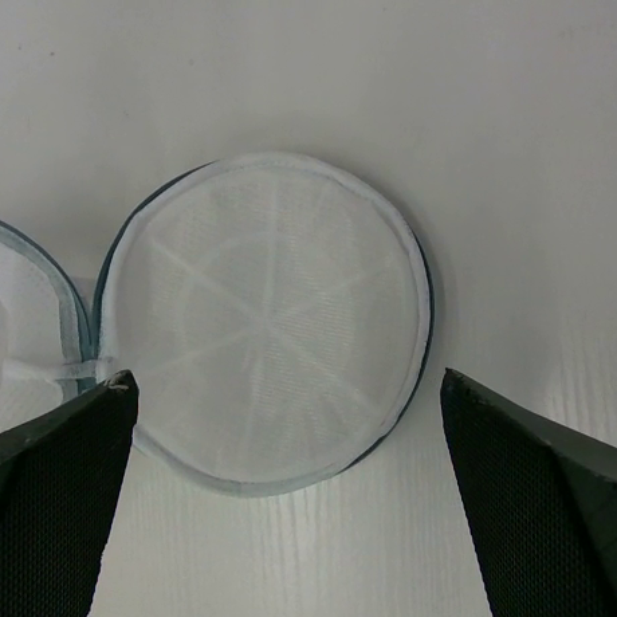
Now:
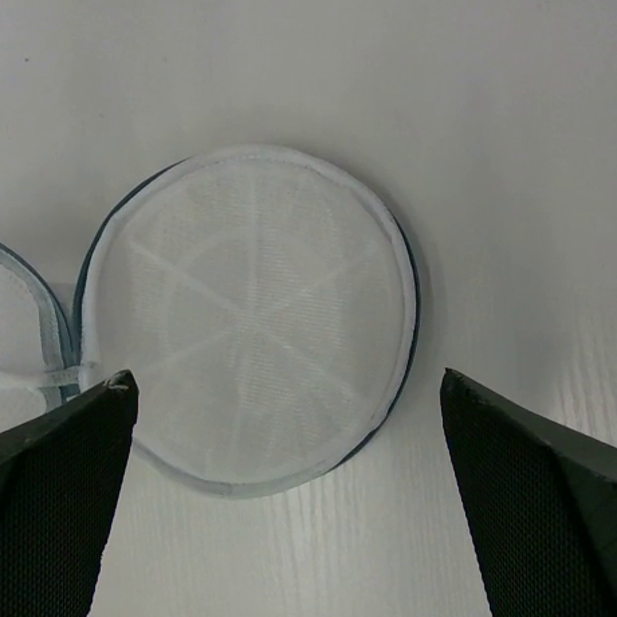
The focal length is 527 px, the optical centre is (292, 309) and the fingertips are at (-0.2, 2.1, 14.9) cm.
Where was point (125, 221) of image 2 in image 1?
[147, 221]
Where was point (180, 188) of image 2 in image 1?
[203, 191]
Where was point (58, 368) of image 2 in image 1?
[76, 361]
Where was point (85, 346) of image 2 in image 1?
[103, 341]
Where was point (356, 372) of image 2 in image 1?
[368, 379]
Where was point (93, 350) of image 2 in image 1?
[111, 345]
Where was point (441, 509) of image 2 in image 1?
[443, 515]
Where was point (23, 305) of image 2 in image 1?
[43, 297]
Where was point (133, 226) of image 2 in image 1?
[155, 225]
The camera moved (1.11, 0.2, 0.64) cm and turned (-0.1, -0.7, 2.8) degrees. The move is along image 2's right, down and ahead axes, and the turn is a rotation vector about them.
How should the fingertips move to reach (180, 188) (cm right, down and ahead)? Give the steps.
Match in image 1: (203, 191)
Lens distortion: small
Without the rotation = (203, 191) rotated by (0.1, 0.7, -2.8) degrees = (204, 195)
Shift in x = 204 - 180 = 24 px
Pixels from centre = 204 - 292 = -88 px
Depth = (focal length × move right - pixels from centre × move ahead) / shift = (527 × 1.11 - (-88) × 0.64) / 24 = (584.97 - (-56.32)) / 24 = 641.29 / 24 = 26.7 cm
Right of the camera = (x - centre x) × depth / focal length = (180 - 292) × 26.7 / 527 = -5.7 cm
Down from the camera = (y - centre y) × depth / focal length = (188 - 309) × 26.7 / 527 = -6.1 cm
Offset = (right, down, depth) - fingertips = (-5.7, -6.1, 26.7) - (-0.2, 2.1, 14.9) = (-5.5, -8.2, 11.8) cm
Between the fingers? no
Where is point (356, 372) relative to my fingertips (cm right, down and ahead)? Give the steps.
Match in image 1: (368, 379)
Lens distortion: small
Without the rotation = (368, 379) rotated by (0.1, 0.7, -2.8) degrees = (378, 374)
Shift in x = 378 - 356 = 22 px
Pixels from centre = 378 - 292 = 86 px
Depth = (focal length × move right - pixels from centre × move ahead) / shift = (527 × 1.11 - 86 × 0.64) / 22 = (584.97 - 55.04) / 22 = 529.93 / 22 = 24.1 cm
Right of the camera = (x - centre x) × depth / focal length = (356 - 292) × 24.1 / 527 = 2.9 cm
Down from the camera = (y - centre y) × depth / focal length = (372 - 309) × 24.1 / 527 = 2.9 cm
Offset = (right, down, depth) - fingertips = (2.9, 2.9, 24.1) - (-0.2, 2.1, 14.9) = (3.1, 0.8, 9.2) cm
Between the fingers? no
